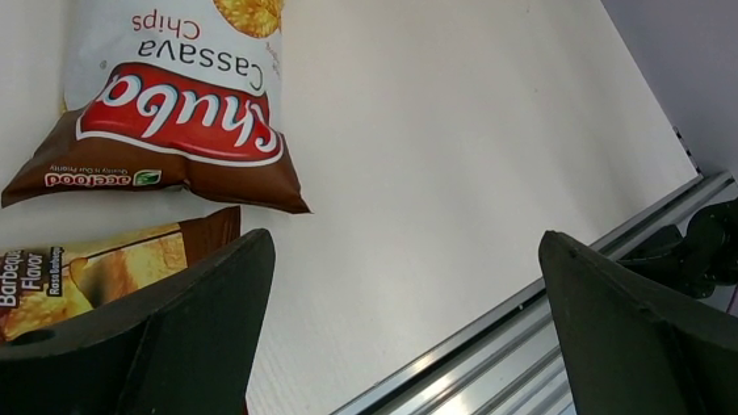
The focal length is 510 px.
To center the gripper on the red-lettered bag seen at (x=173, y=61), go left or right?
Left
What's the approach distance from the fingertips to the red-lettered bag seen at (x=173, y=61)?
Around 178 mm
